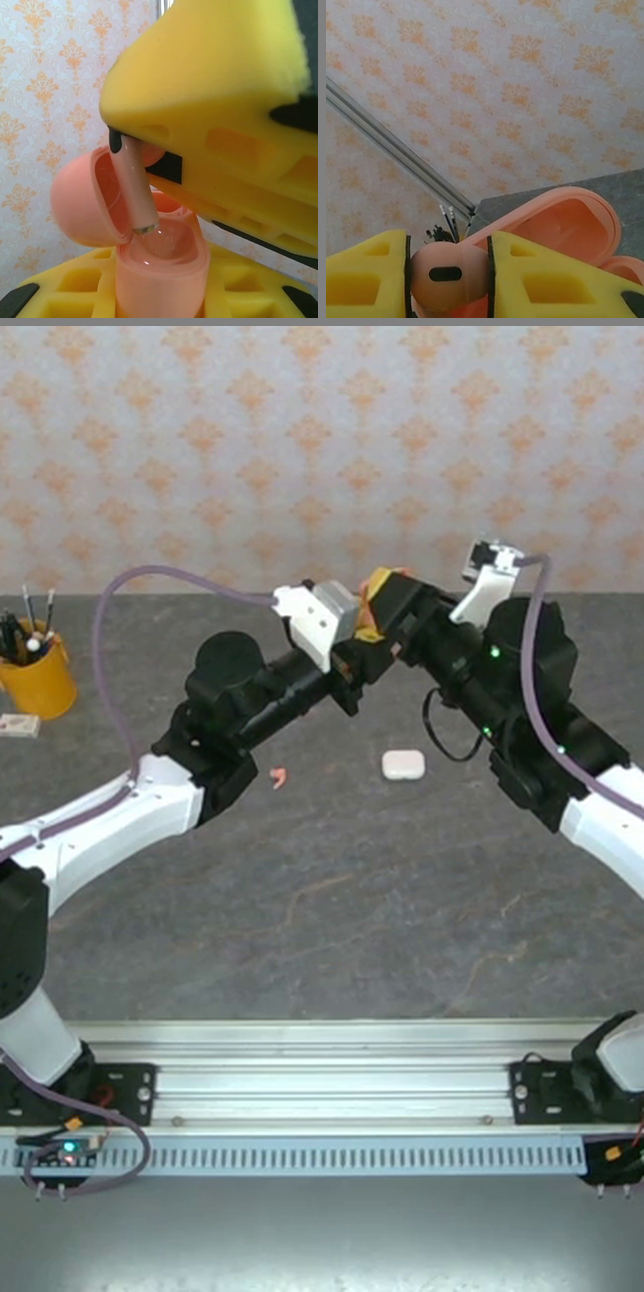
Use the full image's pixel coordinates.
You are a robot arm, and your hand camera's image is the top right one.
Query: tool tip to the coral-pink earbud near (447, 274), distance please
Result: 0.011 metres
